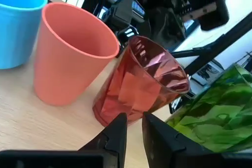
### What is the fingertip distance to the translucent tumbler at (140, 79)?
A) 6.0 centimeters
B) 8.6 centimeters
A)

